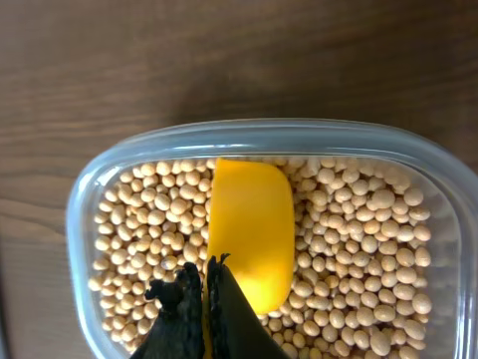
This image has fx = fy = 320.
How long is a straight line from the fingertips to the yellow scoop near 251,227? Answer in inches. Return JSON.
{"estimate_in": 1.4}
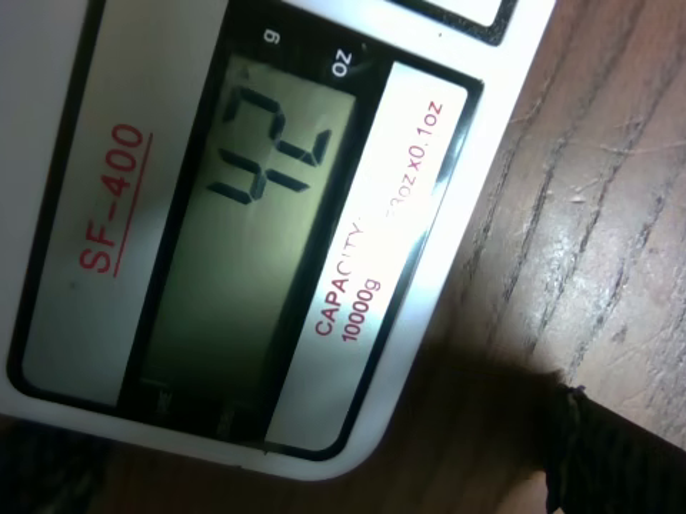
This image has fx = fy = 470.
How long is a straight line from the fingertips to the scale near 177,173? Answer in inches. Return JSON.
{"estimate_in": 2.3}
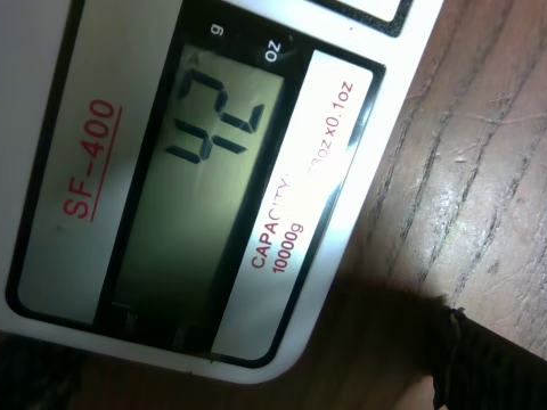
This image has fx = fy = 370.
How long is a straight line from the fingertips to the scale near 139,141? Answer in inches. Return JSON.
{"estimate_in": 2.2}
